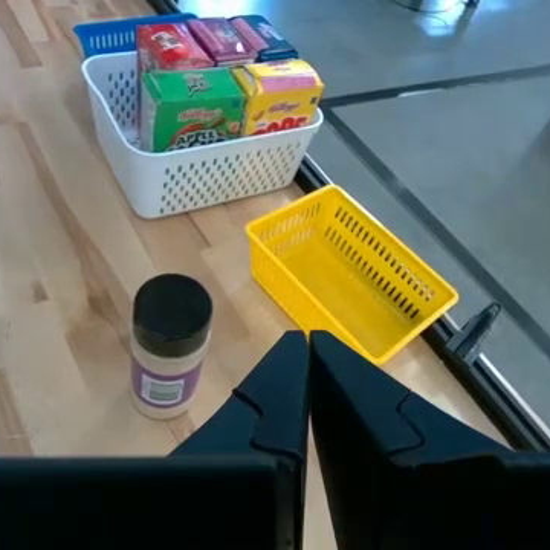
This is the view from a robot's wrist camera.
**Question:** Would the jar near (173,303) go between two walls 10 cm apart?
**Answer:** Yes.

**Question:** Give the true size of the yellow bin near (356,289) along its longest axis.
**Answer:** Roughly 16.1 cm.

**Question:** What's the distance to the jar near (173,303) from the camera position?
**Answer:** Roughly 28.1 cm.

